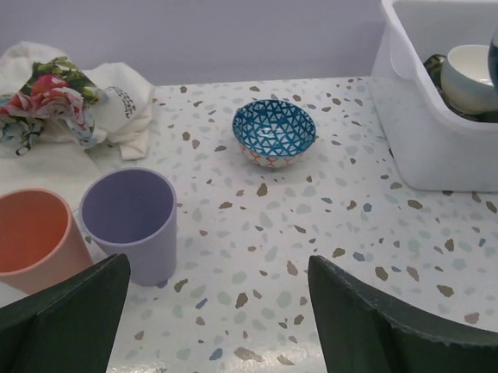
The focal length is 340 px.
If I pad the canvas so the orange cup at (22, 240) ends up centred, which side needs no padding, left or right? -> right
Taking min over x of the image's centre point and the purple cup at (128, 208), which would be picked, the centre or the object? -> the object
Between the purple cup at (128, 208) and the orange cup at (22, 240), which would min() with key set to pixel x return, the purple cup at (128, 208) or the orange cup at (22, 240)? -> the orange cup
